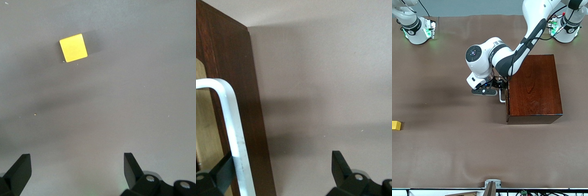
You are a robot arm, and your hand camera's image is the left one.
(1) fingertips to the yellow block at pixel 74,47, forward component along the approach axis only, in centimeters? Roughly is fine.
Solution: 20 centimeters
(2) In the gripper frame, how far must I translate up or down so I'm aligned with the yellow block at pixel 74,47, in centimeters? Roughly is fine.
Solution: 15 centimeters up
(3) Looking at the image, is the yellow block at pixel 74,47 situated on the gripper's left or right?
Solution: left
